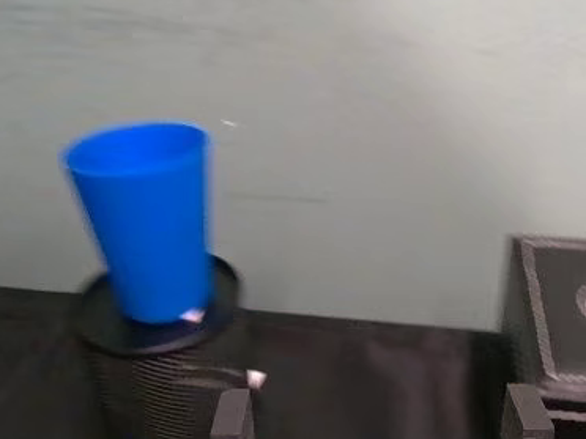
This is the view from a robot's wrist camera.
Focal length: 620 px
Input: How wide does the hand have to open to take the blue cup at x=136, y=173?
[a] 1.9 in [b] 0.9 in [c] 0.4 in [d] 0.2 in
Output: [a] 1.9 in
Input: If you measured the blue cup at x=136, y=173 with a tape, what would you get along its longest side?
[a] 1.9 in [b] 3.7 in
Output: [b] 3.7 in
